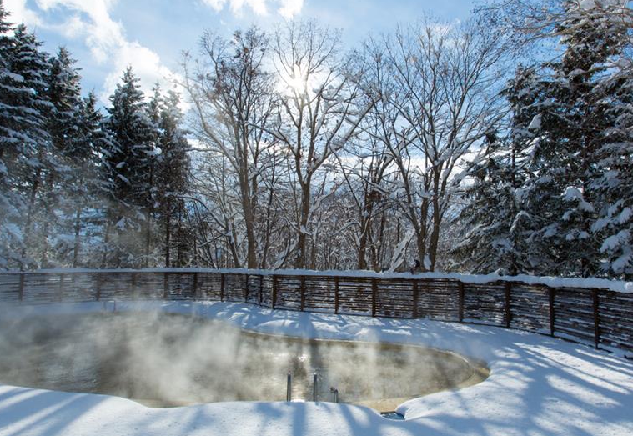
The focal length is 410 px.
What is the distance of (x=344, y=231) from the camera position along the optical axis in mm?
36376

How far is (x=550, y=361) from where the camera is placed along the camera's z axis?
7.73 m

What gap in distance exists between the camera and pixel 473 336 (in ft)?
34.7

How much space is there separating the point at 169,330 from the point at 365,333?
21.1 feet

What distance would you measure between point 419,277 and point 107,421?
34.7 feet

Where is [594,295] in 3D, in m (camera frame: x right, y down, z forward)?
(5.97, 1.67, 8.87)

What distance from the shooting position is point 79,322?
48.8 ft

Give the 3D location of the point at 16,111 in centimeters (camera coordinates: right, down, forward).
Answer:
(-1427, -507, 1960)

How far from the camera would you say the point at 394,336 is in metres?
11.2

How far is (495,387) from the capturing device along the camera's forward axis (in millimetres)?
6258

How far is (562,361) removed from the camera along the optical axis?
7696mm

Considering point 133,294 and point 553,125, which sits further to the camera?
point 133,294

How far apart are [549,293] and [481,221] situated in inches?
253

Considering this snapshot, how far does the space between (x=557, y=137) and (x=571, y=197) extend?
2657 mm

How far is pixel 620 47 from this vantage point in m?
8.17

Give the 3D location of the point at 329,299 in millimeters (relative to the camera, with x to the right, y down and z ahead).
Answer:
(454, 3009, 15197)

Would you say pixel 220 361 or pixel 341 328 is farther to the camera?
pixel 341 328

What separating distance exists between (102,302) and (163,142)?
42.8 feet

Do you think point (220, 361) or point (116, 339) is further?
point (116, 339)

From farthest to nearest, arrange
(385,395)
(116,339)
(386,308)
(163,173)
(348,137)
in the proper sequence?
(163,173), (348,137), (386,308), (116,339), (385,395)

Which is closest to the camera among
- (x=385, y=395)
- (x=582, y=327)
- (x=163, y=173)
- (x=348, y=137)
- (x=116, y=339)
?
(x=385, y=395)

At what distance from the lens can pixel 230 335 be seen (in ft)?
40.8

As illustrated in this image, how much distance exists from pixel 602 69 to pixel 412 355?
26.0ft
